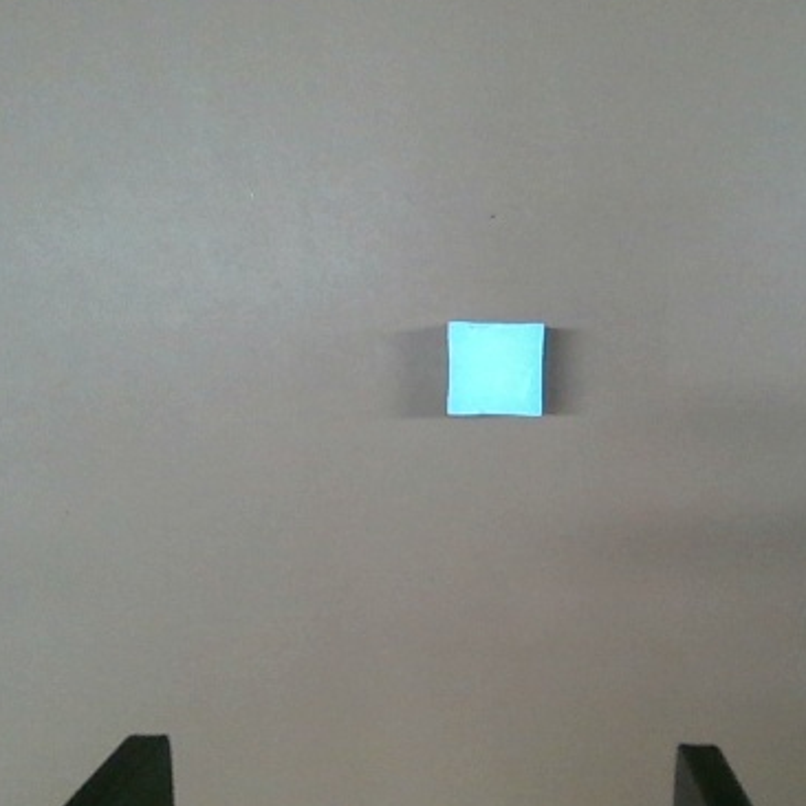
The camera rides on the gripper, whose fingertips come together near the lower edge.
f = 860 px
Query: How far does the blue block at (494, 360) sit from the gripper fingertips?
[A] 209 mm
[B] 401 mm
Result: B
